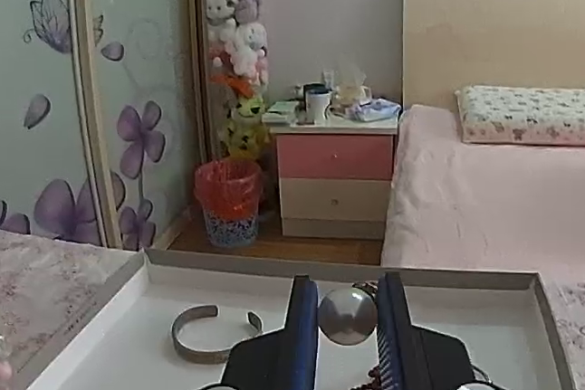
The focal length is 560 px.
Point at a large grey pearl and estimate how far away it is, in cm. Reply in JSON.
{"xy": [346, 313], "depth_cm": 12.3}
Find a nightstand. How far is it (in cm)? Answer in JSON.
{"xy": [336, 170], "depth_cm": 210.0}
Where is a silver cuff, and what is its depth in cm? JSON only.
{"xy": [210, 309], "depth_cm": 41.6}
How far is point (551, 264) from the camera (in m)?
1.093
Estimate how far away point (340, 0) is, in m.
2.287
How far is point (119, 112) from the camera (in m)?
1.777
